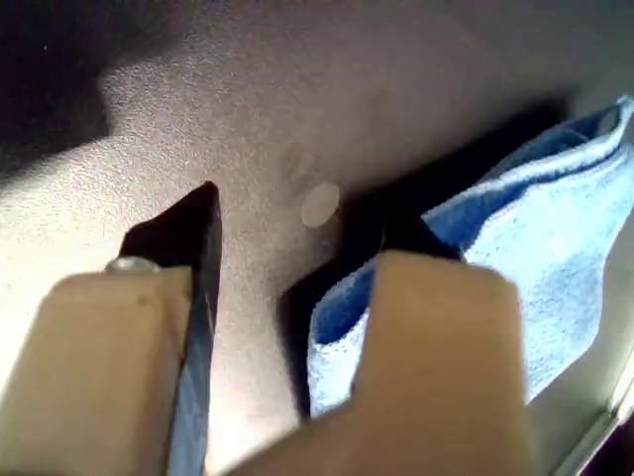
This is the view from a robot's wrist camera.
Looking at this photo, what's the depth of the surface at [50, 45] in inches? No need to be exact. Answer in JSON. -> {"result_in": 4}
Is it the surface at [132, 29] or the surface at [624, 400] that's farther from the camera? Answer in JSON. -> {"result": "surface at [624, 400]"}
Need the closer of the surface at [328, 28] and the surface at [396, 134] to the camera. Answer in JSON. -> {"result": "surface at [328, 28]"}
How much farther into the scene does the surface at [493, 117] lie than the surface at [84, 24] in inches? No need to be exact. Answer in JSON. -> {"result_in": 3}
